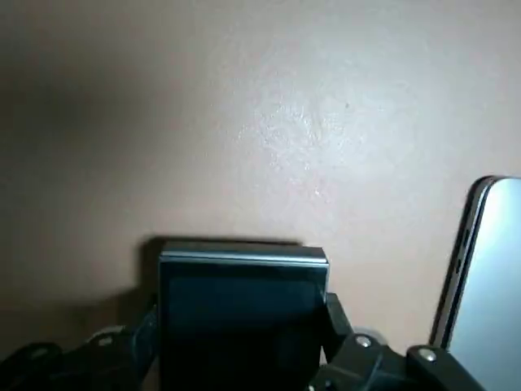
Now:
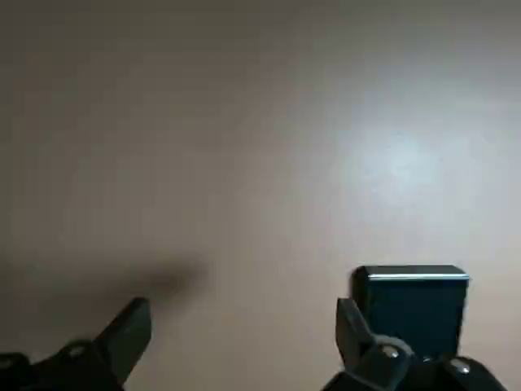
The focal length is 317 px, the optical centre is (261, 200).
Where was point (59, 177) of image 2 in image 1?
out of view
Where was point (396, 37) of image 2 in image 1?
out of view
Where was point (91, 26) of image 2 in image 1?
out of view
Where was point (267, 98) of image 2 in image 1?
out of view
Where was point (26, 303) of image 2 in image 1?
out of view
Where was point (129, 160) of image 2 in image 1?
out of view
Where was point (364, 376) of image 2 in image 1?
on the gripper
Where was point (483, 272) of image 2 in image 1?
[354, 257]
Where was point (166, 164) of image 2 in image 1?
out of view
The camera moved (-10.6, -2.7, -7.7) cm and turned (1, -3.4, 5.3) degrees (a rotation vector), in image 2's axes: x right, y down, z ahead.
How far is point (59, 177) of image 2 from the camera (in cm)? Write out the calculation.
Same point in image 1: out of view, so can't triangulate
Depth ≈ 21.6 cm
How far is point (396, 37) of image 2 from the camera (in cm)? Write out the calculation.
Same point in image 1: out of view, so can't triangulate
Depth ≈ 20.3 cm
